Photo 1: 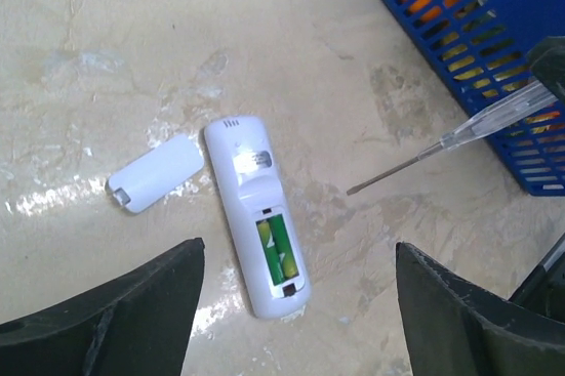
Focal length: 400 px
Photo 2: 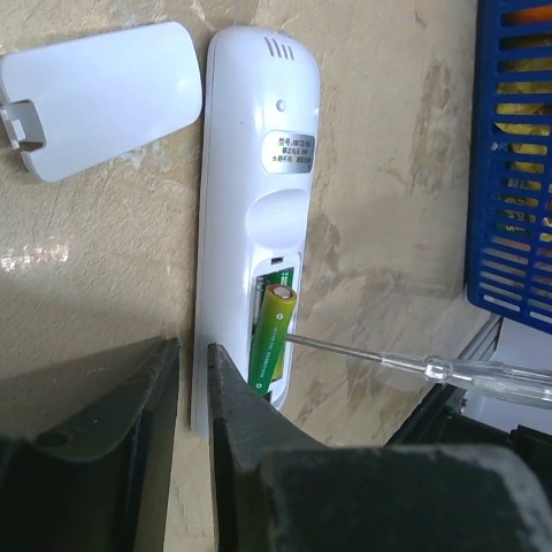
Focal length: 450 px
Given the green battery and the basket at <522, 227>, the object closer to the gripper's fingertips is the green battery.
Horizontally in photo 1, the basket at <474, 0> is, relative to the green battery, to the right.
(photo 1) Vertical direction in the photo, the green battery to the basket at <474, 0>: up.
